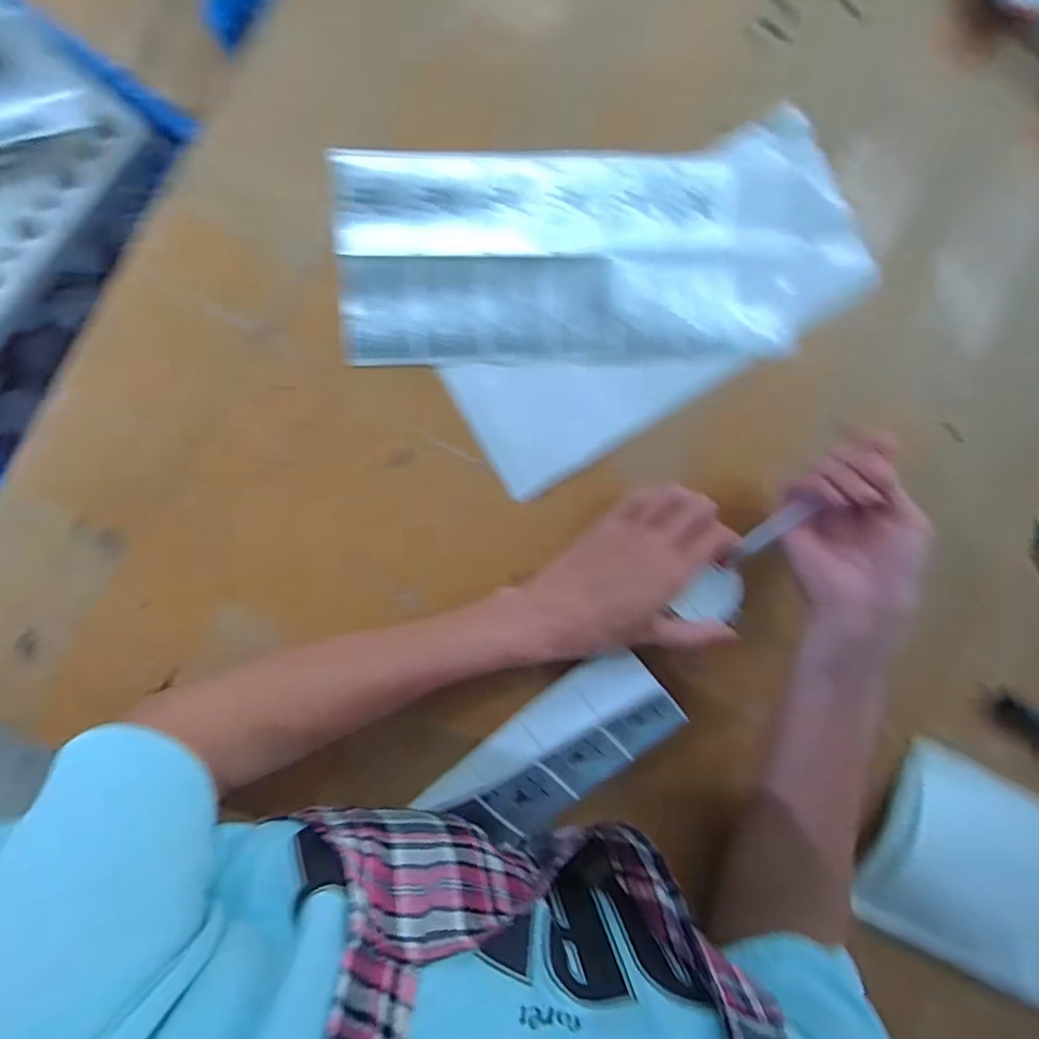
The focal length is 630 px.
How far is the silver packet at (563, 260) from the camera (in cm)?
39.6
